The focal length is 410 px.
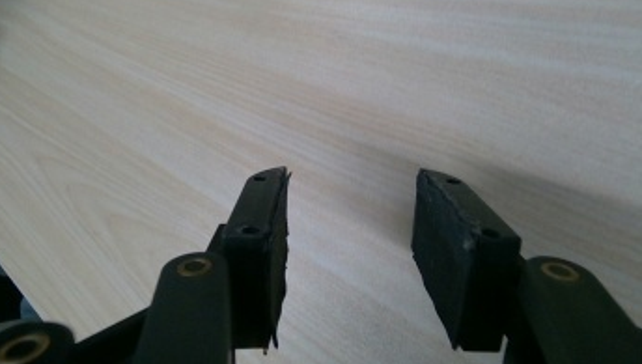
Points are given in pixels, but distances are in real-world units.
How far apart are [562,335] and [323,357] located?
94 mm

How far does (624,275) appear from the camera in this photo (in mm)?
101

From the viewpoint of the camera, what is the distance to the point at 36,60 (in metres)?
0.259

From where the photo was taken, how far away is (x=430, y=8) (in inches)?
5.21

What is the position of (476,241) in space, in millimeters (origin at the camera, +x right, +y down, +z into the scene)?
(26, 10, 68)

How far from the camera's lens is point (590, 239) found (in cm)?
10.5

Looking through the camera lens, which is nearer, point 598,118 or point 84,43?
point 598,118

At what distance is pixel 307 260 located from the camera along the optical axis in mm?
143

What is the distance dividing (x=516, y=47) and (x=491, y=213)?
0.067 m

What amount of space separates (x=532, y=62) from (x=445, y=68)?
0.025 m

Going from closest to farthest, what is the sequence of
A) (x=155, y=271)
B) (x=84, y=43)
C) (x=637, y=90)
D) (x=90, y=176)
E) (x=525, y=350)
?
(x=525, y=350), (x=637, y=90), (x=155, y=271), (x=90, y=176), (x=84, y=43)

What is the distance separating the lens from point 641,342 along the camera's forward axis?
5.3cm

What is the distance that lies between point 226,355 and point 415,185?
8.9 centimetres

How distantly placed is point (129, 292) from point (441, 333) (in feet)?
0.461

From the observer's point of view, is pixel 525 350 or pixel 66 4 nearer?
pixel 525 350

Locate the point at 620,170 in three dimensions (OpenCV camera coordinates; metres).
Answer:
(0.075, -0.003, 0.103)

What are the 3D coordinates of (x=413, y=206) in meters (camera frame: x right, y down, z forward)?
(0.029, 0.007, 0.127)

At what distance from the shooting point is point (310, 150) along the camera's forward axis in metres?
0.148

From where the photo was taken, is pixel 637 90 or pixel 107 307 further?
pixel 107 307

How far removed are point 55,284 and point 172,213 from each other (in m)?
0.096

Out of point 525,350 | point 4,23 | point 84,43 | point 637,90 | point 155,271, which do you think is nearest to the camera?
point 525,350

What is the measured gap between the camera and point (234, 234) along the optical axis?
72 millimetres

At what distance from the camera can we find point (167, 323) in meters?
0.056
